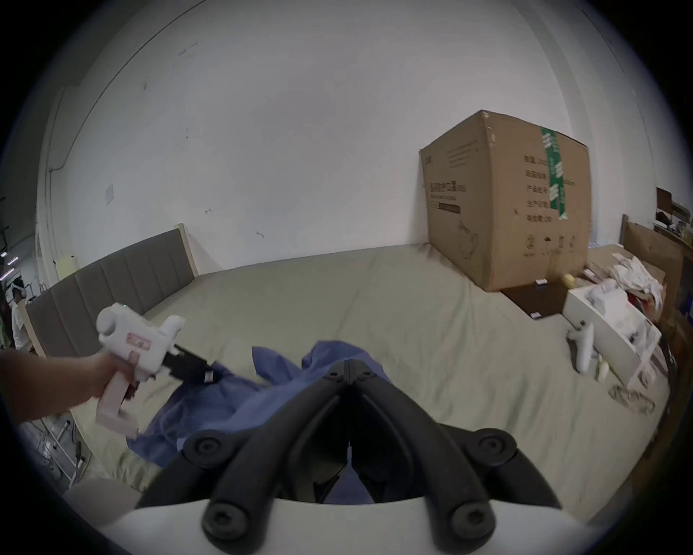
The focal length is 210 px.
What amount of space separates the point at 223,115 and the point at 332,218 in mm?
949

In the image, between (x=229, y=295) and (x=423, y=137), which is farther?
(x=423, y=137)

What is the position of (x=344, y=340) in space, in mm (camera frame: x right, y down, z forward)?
(-4, 130, 410)

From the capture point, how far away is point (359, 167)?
93.0 cm

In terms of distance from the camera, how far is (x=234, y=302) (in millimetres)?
663

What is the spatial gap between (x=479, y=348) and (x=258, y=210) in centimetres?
114.5

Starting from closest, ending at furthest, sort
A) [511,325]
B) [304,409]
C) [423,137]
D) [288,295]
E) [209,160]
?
[304,409] → [511,325] → [288,295] → [423,137] → [209,160]

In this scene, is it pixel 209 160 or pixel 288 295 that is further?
pixel 209 160

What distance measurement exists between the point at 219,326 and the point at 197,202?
976mm

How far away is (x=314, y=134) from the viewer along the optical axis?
871 mm

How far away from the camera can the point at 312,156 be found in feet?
3.016

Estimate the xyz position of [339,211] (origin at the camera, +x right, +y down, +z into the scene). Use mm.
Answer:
(-37, -340, 1022)

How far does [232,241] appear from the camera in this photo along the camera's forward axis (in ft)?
3.633

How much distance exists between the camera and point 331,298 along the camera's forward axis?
59.1 cm

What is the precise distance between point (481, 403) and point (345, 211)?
0.978 metres

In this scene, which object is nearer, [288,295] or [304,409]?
[304,409]

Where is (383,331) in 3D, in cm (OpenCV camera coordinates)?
(7.8, 11.4, 42.0)

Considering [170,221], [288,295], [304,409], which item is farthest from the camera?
[170,221]

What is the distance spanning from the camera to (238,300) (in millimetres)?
677

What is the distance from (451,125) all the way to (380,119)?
1.266ft

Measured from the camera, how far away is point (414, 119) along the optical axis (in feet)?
2.641

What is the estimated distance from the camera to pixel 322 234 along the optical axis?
1.072m

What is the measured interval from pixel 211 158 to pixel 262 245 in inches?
25.50
